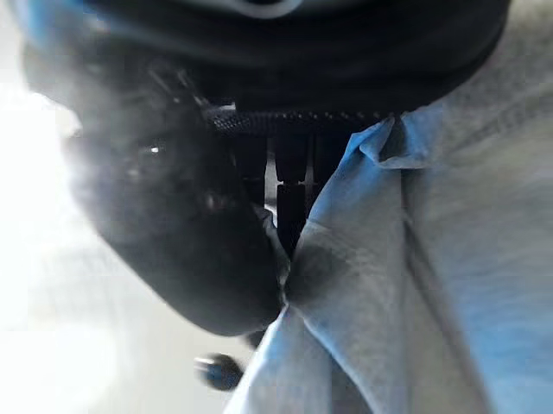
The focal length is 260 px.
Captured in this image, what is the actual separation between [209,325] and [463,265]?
7.8 cm

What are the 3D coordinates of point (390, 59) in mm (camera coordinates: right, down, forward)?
(23, -32, 53)

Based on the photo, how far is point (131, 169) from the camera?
0.051m

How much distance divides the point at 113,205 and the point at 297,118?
0.149ft

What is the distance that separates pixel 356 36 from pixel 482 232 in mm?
68

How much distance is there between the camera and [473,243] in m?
0.080

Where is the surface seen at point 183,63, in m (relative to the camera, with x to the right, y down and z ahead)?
(-0.018, -0.030, 0.050)

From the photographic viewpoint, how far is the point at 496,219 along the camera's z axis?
7.8 centimetres

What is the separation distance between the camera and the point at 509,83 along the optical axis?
74mm

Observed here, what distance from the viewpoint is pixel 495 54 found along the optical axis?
7.1cm

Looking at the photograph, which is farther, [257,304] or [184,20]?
[257,304]

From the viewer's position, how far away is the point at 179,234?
0.059 meters

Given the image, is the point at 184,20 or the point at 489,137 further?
the point at 489,137

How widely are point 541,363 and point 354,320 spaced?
0.046 metres

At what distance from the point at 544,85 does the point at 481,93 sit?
0.016 metres

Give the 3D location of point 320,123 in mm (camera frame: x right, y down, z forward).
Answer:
(11, -23, 65)

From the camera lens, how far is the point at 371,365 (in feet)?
0.224

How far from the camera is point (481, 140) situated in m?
0.082

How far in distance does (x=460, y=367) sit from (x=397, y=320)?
0.025 metres

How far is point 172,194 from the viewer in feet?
0.179
